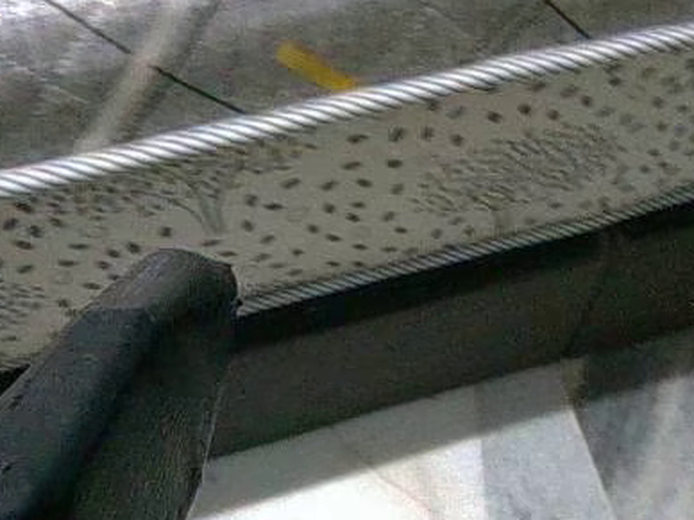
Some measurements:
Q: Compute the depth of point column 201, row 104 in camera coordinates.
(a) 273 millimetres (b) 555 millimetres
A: (a) 273 millimetres
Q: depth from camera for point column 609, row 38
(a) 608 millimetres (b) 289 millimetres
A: (b) 289 millimetres
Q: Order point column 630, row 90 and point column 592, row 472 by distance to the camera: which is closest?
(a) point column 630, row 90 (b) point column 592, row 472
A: (a) point column 630, row 90
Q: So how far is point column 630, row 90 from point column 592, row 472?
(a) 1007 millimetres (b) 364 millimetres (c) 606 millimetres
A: (b) 364 millimetres
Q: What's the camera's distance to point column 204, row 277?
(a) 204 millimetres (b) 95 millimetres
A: (b) 95 millimetres
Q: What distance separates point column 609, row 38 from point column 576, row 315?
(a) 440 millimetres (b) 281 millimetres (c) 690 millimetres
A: (b) 281 millimetres
